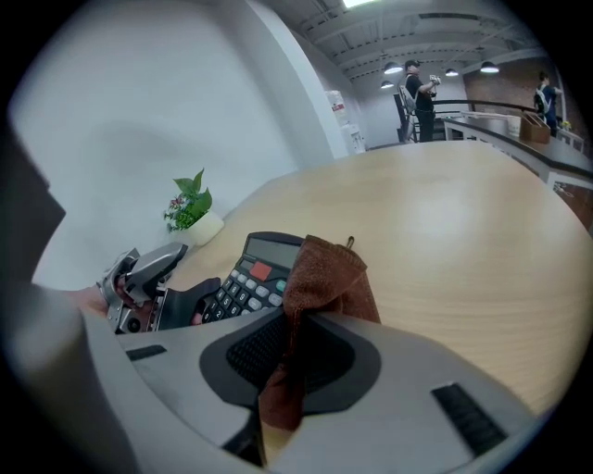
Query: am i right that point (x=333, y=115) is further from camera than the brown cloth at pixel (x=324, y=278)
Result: yes
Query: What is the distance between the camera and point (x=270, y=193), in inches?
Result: 20.8 in
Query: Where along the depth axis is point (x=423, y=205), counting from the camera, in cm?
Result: 15.2 cm
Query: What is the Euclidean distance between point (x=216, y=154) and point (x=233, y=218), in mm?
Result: 356 mm
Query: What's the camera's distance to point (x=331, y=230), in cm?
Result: 20.0 cm
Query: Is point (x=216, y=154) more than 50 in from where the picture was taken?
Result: no
